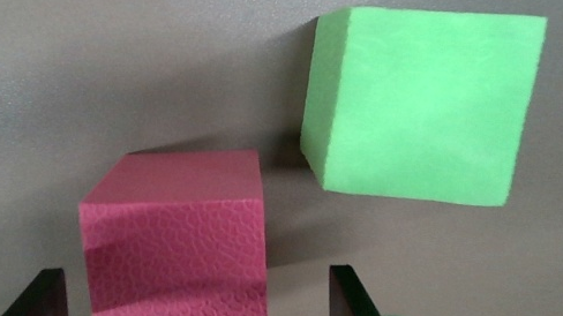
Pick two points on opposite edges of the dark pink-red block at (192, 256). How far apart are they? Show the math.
Real size ~ 5.7 cm
Opposite edges: (86, 261), (265, 254)
Size in the image = sqrt((265 - 86)**2 + (261 - 254)**2) = 179 px
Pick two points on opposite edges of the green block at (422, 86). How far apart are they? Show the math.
Real size ~ 5.8 cm
Opposite edges: (412, 198), (430, 11)
Size in the image = sqrt((430 - 412)**2 + (198 - 11)**2) = 188 px
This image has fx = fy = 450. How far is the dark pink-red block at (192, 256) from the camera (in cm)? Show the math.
Depth = focal length * real size / size in the image = 450 * 5.7 / 179 = 14.3 cm
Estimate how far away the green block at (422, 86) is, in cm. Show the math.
Depth = focal length * real size / size in the image = 450 * 5.8 / 188 = 13.9 cm
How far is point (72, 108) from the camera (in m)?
0.199
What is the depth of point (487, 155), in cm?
13.7
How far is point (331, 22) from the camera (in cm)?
15.9
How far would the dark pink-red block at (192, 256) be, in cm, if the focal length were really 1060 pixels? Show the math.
Depth = focal length * real size / size in the image = 1060 * 5.7 / 179 = 33.8 cm
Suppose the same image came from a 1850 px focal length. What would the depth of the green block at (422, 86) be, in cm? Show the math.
Depth = focal length * real size / size in the image = 1850 * 5.8 / 188 = 57.1 cm
